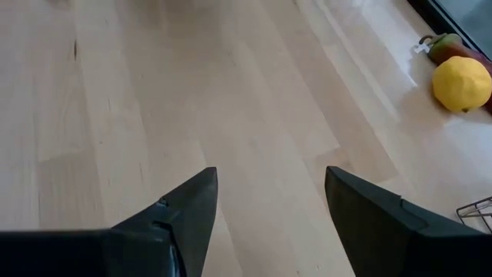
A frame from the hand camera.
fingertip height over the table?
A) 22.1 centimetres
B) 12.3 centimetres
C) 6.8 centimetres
B
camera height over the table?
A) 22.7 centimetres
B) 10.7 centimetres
A
